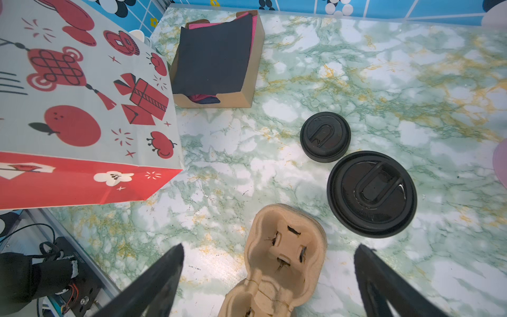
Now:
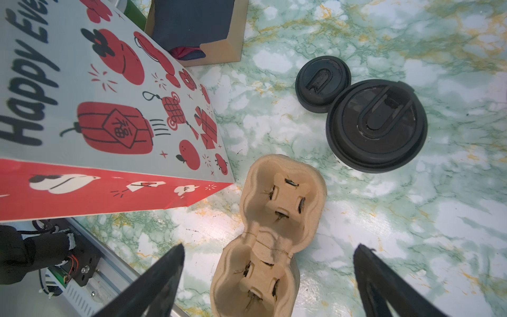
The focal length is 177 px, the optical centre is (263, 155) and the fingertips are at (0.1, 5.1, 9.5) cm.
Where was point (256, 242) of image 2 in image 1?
[258, 291]
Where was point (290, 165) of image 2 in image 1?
[294, 217]
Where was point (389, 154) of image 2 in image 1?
[382, 224]
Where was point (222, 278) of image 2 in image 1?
out of view
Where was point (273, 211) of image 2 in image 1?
[276, 257]
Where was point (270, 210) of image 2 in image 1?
[272, 256]
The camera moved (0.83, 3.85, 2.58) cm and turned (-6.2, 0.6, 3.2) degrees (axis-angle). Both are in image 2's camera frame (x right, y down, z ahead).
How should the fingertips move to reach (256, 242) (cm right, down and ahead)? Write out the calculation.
In image 1: (258, 291)
Lens distortion: small, but non-square pixels can throw off triangulation
Depth ≈ 22.1 cm
Right of the camera ≈ -0.8 cm
Down from the camera ≈ 10.2 cm
Offset = (right, down, depth) − fingertips = (-0.8, 10.2, 22.1) − (0.1, 5.1, 9.5) = (-0.9, 5.1, 12.6) cm
Is that point where the fingertips would close? no
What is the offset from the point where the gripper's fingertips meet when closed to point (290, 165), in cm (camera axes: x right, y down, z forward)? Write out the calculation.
In image 1: (294, 217)
Lens distortion: small, but non-square pixels can throw off triangulation
Depth ≈ 22.4 cm
Right of the camera = (x − centre x) × depth / focal length = (290 − 263) × 22.4 / 177 = 3.4 cm
Down from the camera = (y − centre y) × depth / focal length = (165 − 155) × 22.4 / 177 = 1.3 cm
Offset = (right, down, depth) − fingertips = (3.4, 1.3, 22.4) − (0.1, 5.1, 9.5) = (3.3, -3.8, 12.9) cm
Is that point where the fingertips would close? no
